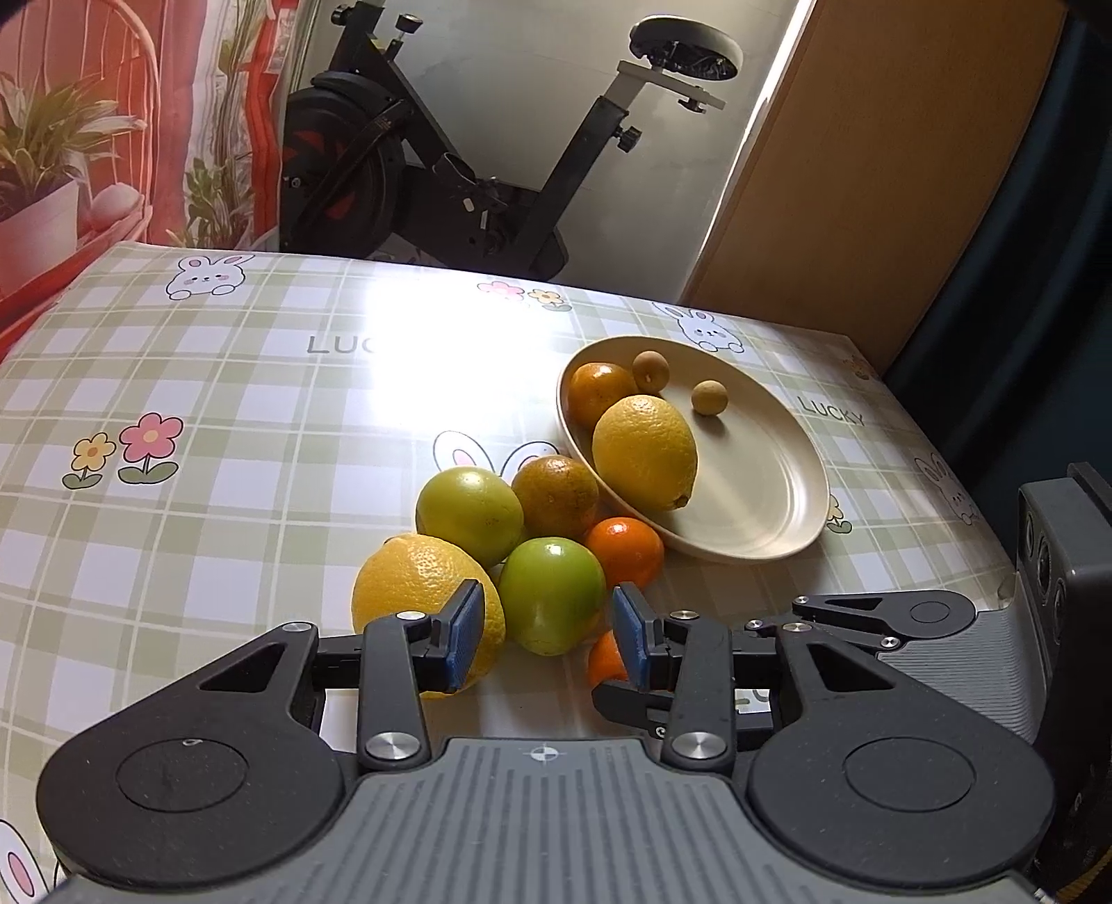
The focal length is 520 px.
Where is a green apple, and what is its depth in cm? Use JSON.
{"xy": [550, 582], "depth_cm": 19.5}
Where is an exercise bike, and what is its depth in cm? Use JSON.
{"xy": [349, 183], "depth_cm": 94.6}
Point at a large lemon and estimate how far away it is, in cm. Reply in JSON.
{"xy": [415, 572], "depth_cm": 17.0}
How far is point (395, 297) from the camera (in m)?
0.369
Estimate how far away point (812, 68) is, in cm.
39.6
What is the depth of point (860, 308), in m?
0.571
